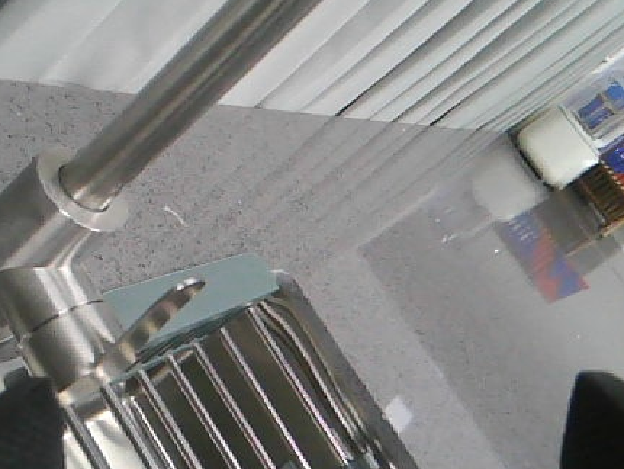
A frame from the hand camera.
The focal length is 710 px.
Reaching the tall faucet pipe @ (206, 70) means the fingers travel four centimetres to the left, three centimetres up and sixteen centimetres forward.
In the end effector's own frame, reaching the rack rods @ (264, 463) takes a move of three centimetres to the left, twenty-four centimetres down and twenty-eight centimetres forward.
